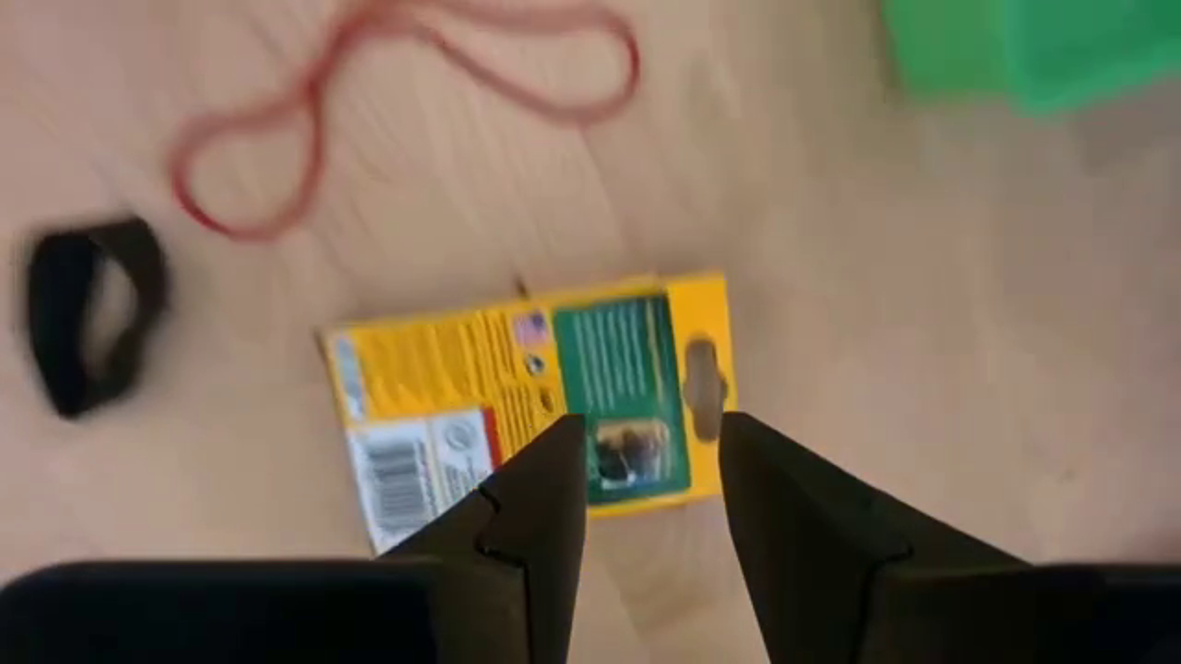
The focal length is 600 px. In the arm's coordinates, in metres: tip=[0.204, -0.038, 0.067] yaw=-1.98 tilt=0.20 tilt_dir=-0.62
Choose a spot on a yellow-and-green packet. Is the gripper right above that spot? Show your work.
Yellow-and-green packet: at (536, 406)
Where the gripper would land: (618, 358)
Offset right in the picture ≈ -0.025 m
Offset up in the picture ≈ -0.014 m
Picture right, in the arm's axes = (cos(yaw), sin(yaw)) = (cos(-1.98), sin(-1.98)) = (-0.398, -0.917)
Picture up, in the arm's axes = (-sin(yaw), cos(yaw)) = (0.917, -0.398)
Move = offset right × picture right + offset up × picture up = -0.025 × (-0.398, -0.917) + (-0.014) × (0.917, -0.398) = (-0.003, 0.028) m
New position = tip + move = (0.204, -0.038) + (-0.003, 0.028) = (0.201, -0.010) m
Distance to move = √((-0.003)² + 0.028²) = 0.028 m
Lined up (within 0.02 m)? 0.028 ≥ 0.02, so no
